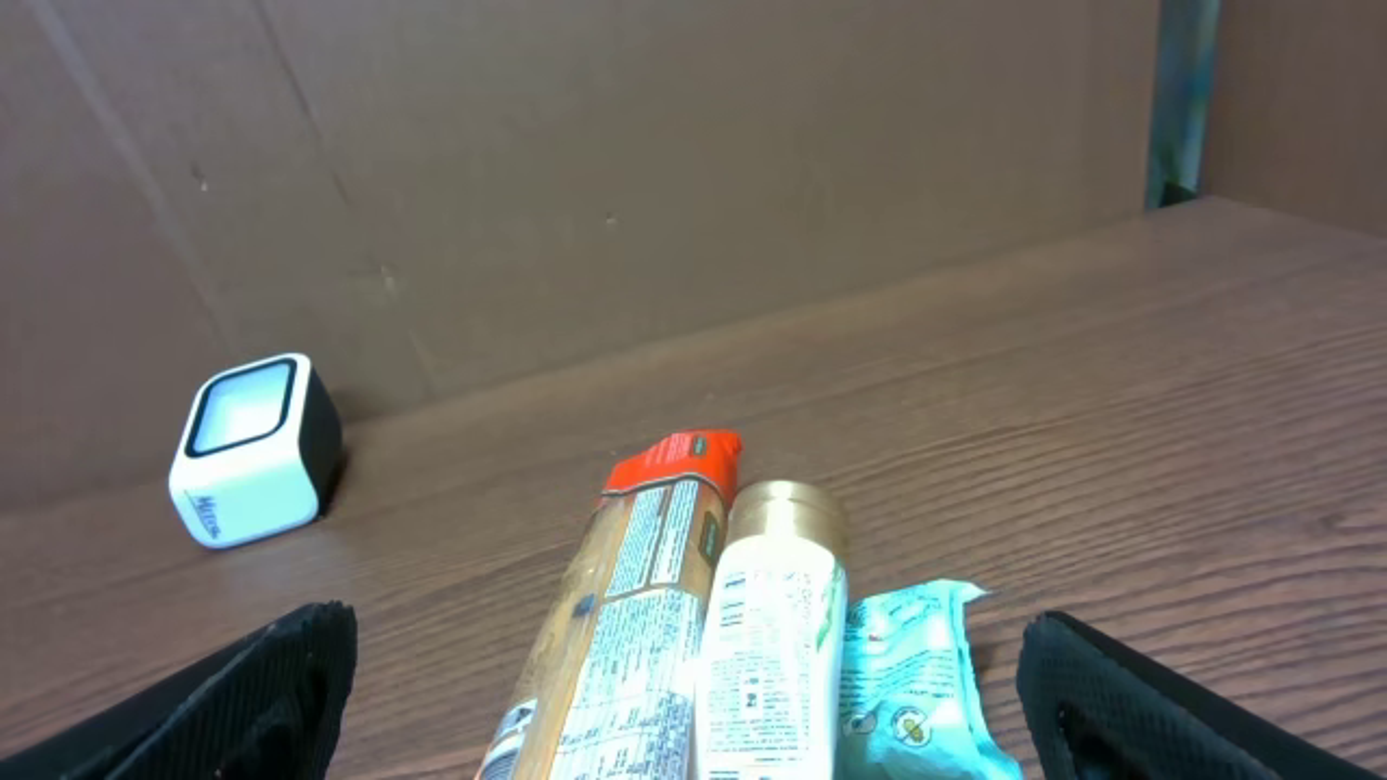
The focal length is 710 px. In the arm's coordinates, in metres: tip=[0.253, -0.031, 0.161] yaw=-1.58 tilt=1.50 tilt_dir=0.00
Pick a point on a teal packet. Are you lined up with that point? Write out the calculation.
Teal packet: pixel (917, 683)
Going straight down, the gripper lands: below the picture
Gap right in the picture ≈ 0.047 m
Gap up in the picture ≈ 0.093 m
Picture right, in the arm's axes = (cos(yaw), sin(yaw)) = (cos(-1.58), sin(-1.58)) = (-0.009, -1.000)
Picture up, in the arm's axes = (-sin(yaw), cos(yaw)) = (1.000, -0.009)
Move = gap right × picture right + gap up × picture up = 0.047 × (-0.009, -1.000) + 0.093 × (1.000, -0.009) = (0.093, -0.048) m
Goal = tip + move = (0.253, -0.031) + (0.093, -0.048) = (0.346, -0.079) m
Length of the move = √(0.093² + (-0.048)²) = 0.105 m
Lined up (within 0.02 m)? 0.105 ≥ 0.02, so no
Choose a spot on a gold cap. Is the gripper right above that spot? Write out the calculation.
Gold cap: pixel (789, 514)
Going straight down, the gripper lands: below the picture
Gap right in the picture ≈ 0.016 m
Gap up in the picture ≈ 0.141 m
Picture right, in the arm's axes = (cos(yaw), sin(yaw)) = (cos(-1.58), sin(-1.58)) = (-0.009, -1.000)
Picture up, in the arm's axes = (-sin(yaw), cos(yaw)) = (1.000, -0.009)
Move = gap right × picture right + gap up × picture up = 0.016 × (-0.009, -1.000) + 0.141 × (1.000, -0.009) = (0.141, -0.017) m
Goal = tip + move = (0.253, -0.031) + (0.141, -0.017) = (0.394, -0.048) m
Length of the move = √(0.141² + (-0.017)²) = 0.142 m
Lined up (within 0.02 m)? 0.142 ≥ 0.02, so no
